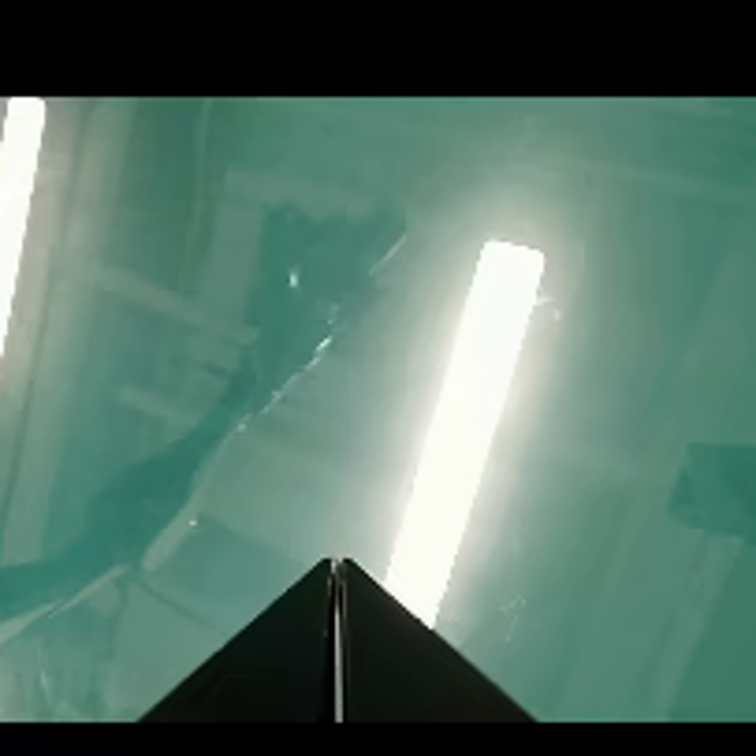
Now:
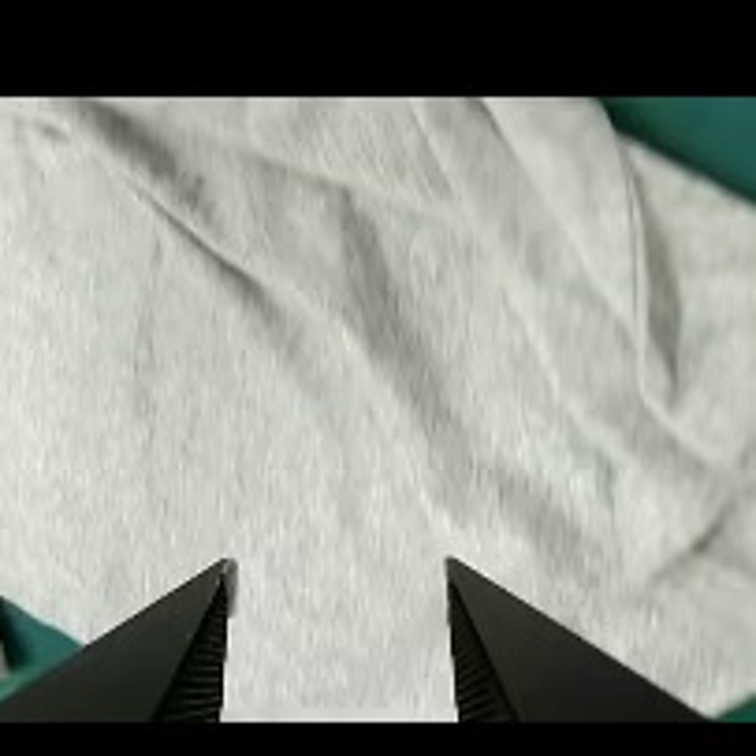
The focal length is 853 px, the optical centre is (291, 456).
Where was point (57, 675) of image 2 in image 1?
on the gripper
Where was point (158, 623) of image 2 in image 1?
on the gripper
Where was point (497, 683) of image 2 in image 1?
on the gripper
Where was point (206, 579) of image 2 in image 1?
on the gripper
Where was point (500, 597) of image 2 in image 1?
on the gripper
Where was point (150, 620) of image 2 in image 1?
on the gripper
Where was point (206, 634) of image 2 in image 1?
on the gripper
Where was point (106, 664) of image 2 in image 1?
on the gripper
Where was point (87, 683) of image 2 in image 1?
on the gripper
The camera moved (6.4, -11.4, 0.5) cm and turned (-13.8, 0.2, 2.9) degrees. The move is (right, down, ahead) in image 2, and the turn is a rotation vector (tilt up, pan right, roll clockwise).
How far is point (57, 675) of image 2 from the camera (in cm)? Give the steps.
Same point in image 1: it moves with the camera, so can't triangulate
Depth ≈ 11.8 cm
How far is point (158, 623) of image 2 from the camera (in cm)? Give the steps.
Same point in image 1: it moves with the camera, so can't triangulate
Depth ≈ 13.5 cm
